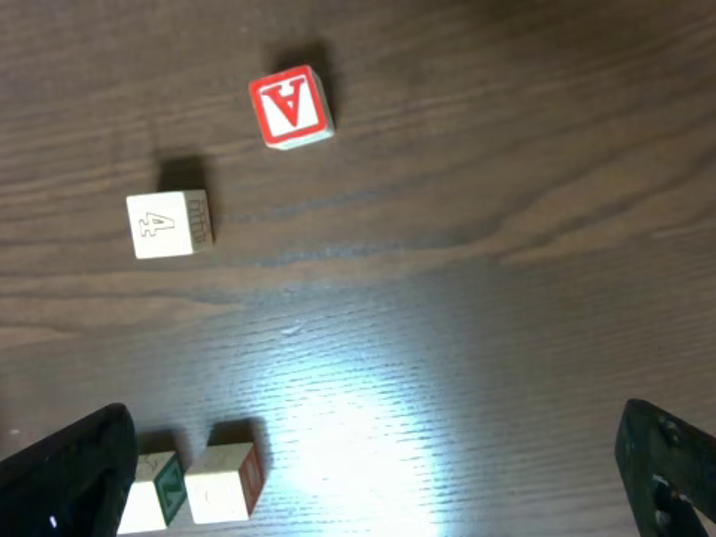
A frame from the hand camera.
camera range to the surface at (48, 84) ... 26 cm
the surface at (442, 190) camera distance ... 25 cm
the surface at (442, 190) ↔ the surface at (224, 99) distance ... 12 cm
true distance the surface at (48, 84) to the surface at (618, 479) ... 38 cm
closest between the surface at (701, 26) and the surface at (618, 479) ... the surface at (701, 26)
